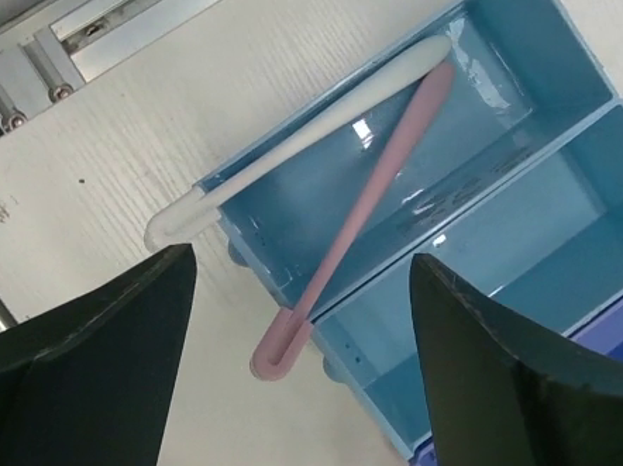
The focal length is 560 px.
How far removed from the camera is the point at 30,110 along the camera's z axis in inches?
11.72

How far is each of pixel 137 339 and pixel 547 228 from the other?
0.845 feet

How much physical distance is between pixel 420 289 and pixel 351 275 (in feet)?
0.357

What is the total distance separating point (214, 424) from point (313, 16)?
230 millimetres

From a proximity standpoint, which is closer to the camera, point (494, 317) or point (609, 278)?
point (494, 317)

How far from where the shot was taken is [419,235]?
231mm

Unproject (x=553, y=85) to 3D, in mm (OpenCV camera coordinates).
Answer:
(115, -71, 258)

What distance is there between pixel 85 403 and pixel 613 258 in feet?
0.829

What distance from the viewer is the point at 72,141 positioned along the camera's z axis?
0.286 m

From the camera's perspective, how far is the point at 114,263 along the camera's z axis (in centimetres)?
29.9

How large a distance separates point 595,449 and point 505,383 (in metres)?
0.020

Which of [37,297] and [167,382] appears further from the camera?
[37,297]

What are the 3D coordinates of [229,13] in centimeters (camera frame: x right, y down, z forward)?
(-4.3, -11.4, 28.0)

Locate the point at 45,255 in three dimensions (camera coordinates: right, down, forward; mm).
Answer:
(-141, 12, 296)

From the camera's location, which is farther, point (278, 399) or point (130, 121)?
point (278, 399)

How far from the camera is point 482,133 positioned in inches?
11.43

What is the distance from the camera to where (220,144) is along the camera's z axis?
29.1 centimetres

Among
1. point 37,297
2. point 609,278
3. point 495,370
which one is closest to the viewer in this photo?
point 495,370

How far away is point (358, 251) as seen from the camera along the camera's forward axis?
27.0cm

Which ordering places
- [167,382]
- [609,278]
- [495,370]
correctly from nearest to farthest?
[495,370] → [167,382] → [609,278]

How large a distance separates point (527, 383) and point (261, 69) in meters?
0.249

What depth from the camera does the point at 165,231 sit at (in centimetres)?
21.1

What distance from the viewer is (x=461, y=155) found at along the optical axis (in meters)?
0.292
